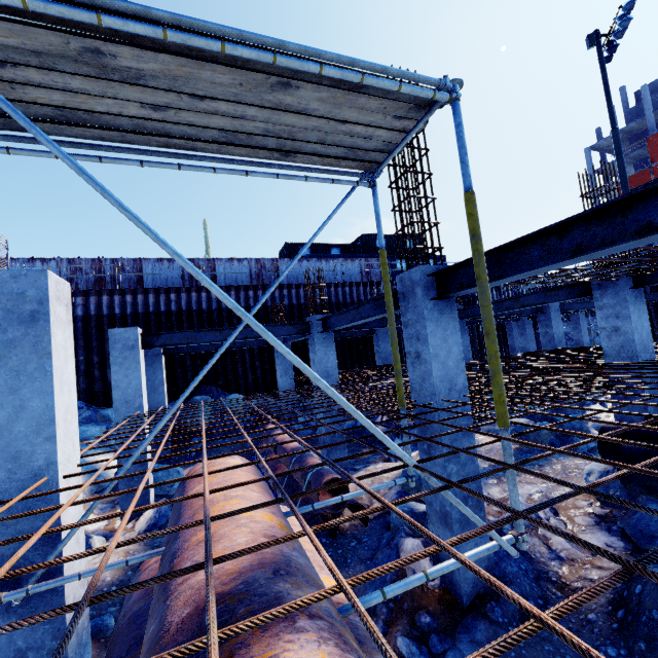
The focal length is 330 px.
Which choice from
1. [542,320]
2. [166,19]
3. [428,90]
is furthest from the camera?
[542,320]

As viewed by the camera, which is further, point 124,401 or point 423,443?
point 124,401

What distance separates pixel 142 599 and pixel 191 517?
153cm

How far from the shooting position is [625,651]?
349 centimetres

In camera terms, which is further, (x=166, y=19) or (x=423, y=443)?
(x=423, y=443)

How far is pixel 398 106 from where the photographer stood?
3160mm

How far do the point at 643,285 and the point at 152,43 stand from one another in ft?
28.3

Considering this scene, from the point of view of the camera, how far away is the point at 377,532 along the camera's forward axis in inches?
249

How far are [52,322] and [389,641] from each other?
17.9 feet

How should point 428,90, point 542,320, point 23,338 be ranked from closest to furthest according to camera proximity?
1. point 428,90
2. point 23,338
3. point 542,320

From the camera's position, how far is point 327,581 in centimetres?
361

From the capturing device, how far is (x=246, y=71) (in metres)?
2.58

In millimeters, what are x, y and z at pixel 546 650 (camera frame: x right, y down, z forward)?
(2531, 3740, 3830)

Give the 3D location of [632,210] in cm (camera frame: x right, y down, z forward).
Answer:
(247, -97, 268)

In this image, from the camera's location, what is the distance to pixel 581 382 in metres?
7.57

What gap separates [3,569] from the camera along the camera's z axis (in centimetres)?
157

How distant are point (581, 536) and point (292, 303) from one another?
16240 millimetres

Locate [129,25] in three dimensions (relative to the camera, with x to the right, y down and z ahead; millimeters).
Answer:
(-1215, -1846, 1999)

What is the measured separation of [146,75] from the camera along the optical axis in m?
2.54

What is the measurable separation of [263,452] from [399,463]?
4.46 metres

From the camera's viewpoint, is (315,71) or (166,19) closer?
(166,19)

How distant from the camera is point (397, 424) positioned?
43.9 ft

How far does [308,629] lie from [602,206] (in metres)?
3.65
